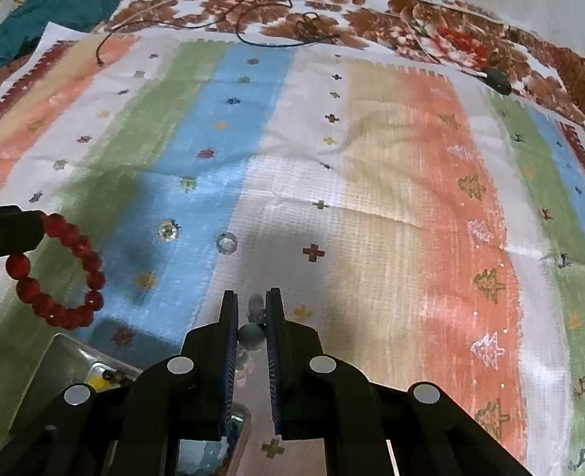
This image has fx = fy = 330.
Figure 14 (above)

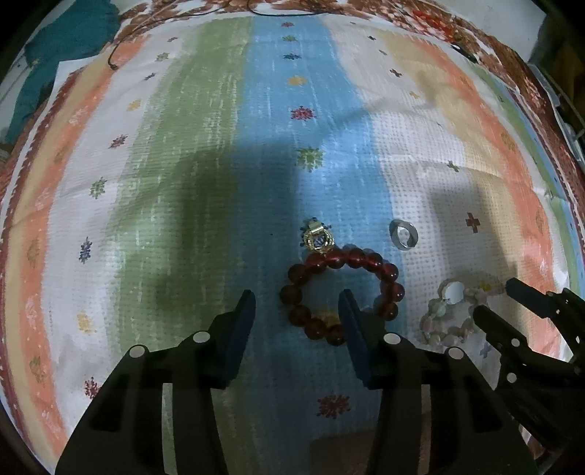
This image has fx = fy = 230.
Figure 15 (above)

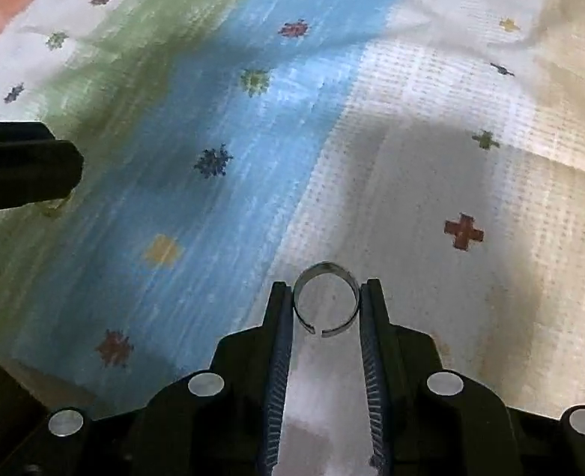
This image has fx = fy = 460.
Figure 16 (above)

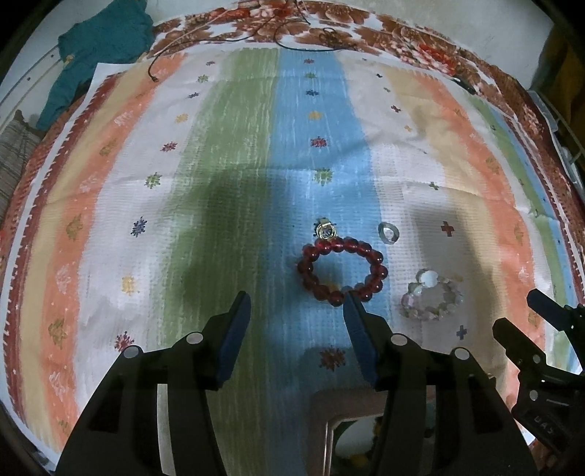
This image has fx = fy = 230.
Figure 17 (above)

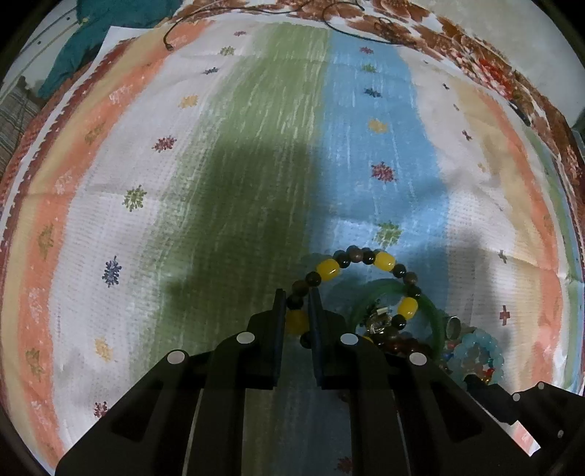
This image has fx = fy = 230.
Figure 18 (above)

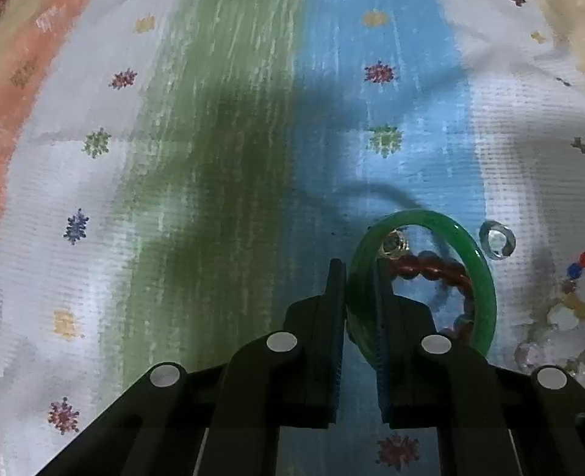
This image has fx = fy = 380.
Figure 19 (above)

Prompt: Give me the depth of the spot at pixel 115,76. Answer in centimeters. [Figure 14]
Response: 47.3cm.

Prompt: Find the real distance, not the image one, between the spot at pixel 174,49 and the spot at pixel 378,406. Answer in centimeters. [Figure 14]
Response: 65.5cm.

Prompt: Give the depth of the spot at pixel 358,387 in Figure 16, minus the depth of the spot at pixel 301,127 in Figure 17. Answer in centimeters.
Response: -6.0cm.

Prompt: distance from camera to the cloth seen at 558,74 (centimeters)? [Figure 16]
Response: 24.4cm.

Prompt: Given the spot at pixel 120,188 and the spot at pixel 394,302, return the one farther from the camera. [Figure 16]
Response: The spot at pixel 120,188.

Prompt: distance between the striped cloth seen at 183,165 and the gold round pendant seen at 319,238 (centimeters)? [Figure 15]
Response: 11.8cm.

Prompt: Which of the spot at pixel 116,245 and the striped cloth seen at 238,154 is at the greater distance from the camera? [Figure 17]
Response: The striped cloth seen at 238,154.

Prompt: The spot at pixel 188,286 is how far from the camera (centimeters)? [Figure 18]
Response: 12.5cm.

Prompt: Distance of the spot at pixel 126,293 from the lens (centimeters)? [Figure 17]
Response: 16.2cm.

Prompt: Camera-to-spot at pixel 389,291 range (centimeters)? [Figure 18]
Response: 13.8cm.

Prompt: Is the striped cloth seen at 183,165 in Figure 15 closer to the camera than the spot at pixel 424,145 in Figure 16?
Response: Yes.

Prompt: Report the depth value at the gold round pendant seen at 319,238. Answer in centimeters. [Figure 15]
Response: 14.5cm.

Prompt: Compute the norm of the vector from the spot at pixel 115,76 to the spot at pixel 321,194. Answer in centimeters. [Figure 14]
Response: 42.9cm.

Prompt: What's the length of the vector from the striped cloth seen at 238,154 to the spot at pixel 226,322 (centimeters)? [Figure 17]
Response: 19.8cm.

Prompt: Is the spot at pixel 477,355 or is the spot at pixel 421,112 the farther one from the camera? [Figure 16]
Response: The spot at pixel 421,112.

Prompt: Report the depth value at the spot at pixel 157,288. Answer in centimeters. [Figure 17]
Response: 16.8cm.

